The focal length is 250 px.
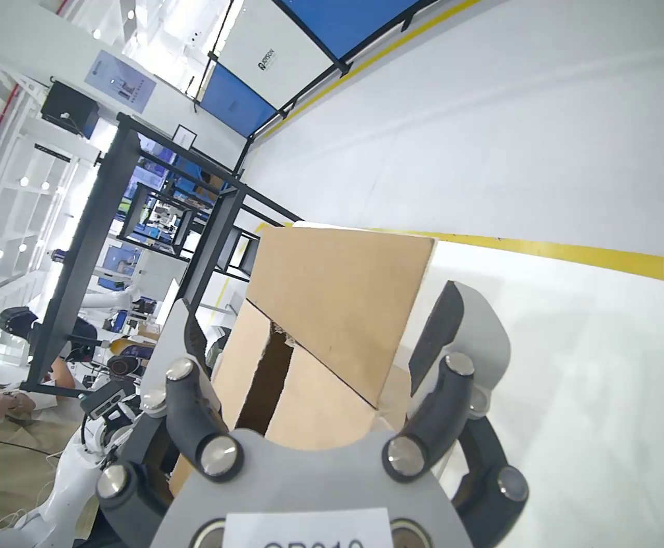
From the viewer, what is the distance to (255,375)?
29.1cm

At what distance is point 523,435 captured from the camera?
0.215 meters

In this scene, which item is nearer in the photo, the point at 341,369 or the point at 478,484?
the point at 478,484

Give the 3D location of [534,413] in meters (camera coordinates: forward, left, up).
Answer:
(0.214, -0.191, -0.127)

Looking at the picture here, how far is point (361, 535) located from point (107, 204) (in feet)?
3.116

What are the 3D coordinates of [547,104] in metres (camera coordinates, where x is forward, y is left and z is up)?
(0.900, -0.889, 0.674)

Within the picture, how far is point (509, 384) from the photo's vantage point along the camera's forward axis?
0.776ft

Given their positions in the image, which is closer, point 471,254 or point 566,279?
point 566,279

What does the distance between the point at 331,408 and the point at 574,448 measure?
0.205 meters

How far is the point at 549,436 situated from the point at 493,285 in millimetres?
148

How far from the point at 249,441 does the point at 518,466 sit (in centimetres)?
27.8

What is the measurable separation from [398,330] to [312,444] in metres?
0.116

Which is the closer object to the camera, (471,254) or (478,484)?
(478,484)

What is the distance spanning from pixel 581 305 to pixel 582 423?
0.099 m

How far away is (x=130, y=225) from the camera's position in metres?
1.314

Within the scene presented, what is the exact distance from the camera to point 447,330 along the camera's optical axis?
0.268 ft

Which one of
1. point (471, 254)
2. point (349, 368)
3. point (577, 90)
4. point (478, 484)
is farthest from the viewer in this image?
point (577, 90)

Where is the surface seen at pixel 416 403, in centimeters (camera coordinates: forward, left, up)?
(7.4, -2.7, -3.9)

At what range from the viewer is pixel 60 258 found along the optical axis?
2.129 ft

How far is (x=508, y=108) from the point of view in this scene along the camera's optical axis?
3.375ft

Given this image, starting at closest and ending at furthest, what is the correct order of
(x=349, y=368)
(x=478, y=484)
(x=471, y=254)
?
(x=478, y=484) → (x=349, y=368) → (x=471, y=254)

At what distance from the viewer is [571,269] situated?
0.226 m

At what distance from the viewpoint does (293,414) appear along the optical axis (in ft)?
0.735
